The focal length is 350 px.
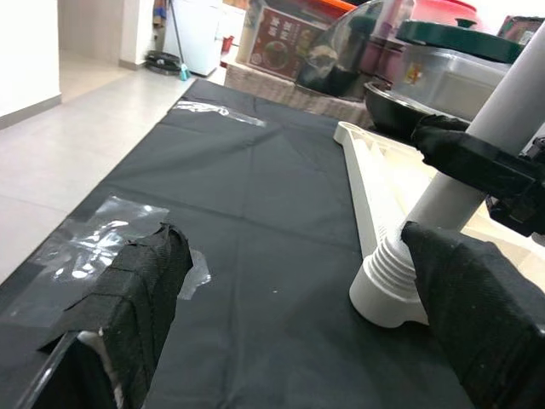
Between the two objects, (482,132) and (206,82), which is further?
(206,82)

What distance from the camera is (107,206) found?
33.6 cm

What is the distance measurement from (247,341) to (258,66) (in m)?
1.171

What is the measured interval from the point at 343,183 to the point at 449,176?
0.319 metres

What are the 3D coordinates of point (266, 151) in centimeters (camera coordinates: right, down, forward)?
(-1.4, -8.8, 57.5)

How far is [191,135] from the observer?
0.542 meters

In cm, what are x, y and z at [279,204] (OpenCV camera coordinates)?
(0.5, 0.1, 43.6)

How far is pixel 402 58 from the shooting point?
3.668 ft

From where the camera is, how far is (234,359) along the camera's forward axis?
0.778ft

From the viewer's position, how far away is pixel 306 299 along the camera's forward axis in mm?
307

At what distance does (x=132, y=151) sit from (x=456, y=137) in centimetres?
37.6

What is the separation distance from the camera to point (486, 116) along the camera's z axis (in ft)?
0.754

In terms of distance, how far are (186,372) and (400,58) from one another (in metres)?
1.260

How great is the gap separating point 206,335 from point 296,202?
0.243m

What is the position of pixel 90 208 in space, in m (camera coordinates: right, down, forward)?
(-0.175, 0.004, 0.328)

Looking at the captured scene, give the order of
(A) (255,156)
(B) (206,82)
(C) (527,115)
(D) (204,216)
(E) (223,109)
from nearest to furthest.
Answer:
(C) (527,115), (D) (204,216), (A) (255,156), (E) (223,109), (B) (206,82)

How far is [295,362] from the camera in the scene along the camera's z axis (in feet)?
0.815

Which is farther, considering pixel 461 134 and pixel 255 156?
pixel 255 156

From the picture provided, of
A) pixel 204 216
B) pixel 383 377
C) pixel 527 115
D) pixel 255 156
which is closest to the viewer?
pixel 527 115

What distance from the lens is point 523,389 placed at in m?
0.061

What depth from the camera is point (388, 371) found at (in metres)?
0.266

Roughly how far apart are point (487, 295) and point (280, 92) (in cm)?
126.0

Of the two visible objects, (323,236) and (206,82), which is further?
(206,82)
